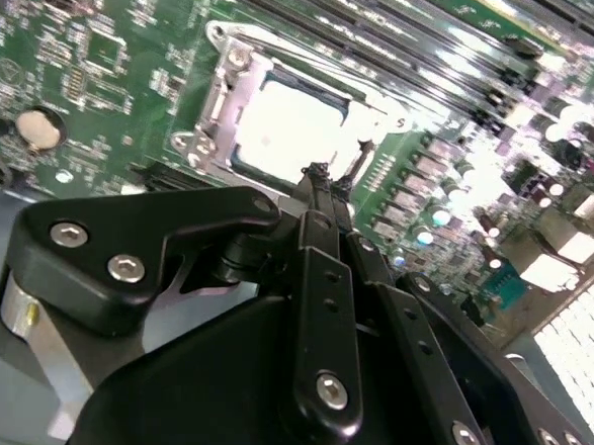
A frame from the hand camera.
Is the spot at (248, 14) nearer the camera than the spot at (172, 253), or is it the reverse? -> spot at (172, 253)
At what distance from the camera does the spot at (329, 289) appear? I need it in cm. -> 8.7
What's the depth to the spot at (495, 80)? I need it in cm. -> 18.1
The spot at (233, 255) or the spot at (582, 100), which one's closer? -> spot at (233, 255)
